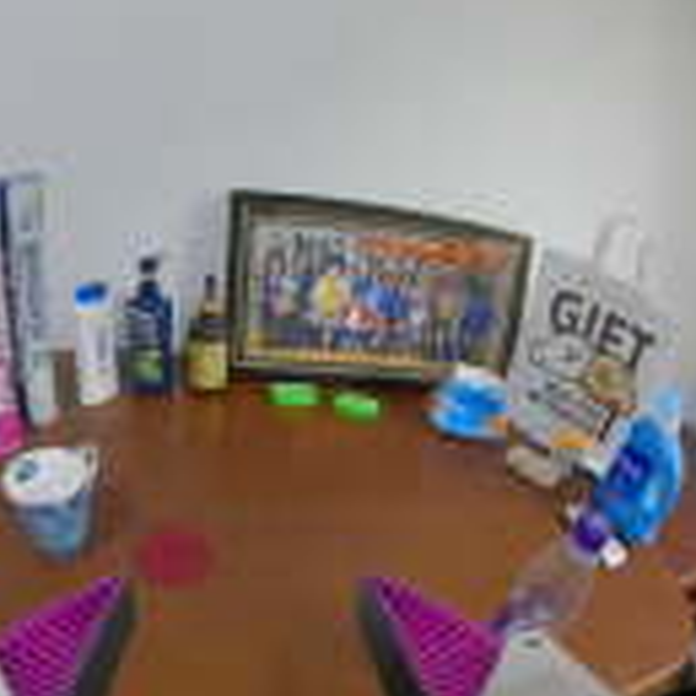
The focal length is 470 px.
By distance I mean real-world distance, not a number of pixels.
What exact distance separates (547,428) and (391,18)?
83.4 centimetres

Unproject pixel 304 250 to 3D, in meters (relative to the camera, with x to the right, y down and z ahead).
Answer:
(-0.073, -0.177, 0.844)

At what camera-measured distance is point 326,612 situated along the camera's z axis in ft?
1.438

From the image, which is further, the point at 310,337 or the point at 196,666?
the point at 310,337

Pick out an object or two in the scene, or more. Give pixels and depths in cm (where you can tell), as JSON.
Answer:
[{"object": "round wooden table", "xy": [294, 585], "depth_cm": 46.4}, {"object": "white bag", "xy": [596, 342], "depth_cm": 75.3}, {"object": "white paper cup", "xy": [51, 499]}, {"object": "clear water bottle", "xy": [558, 596]}, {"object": "blue-topped bottle", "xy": [639, 477], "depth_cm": 61.9}, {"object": "red coaster", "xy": [180, 558], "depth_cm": 46.0}]

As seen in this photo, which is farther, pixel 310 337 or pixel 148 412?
pixel 310 337

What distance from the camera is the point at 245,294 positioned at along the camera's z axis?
0.832m

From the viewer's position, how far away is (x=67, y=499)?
369 mm

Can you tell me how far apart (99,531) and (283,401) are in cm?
39.9

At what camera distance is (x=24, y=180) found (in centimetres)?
48.0

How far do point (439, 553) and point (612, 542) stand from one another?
29.2 cm

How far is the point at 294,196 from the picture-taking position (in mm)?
799

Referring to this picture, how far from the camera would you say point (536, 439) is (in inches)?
33.53

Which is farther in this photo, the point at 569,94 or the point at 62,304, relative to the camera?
the point at 569,94

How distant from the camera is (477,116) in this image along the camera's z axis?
0.865 metres

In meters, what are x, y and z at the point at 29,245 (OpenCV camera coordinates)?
(-0.414, -0.152, 0.517)

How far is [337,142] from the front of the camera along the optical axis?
831 mm

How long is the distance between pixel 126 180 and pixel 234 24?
0.365 meters
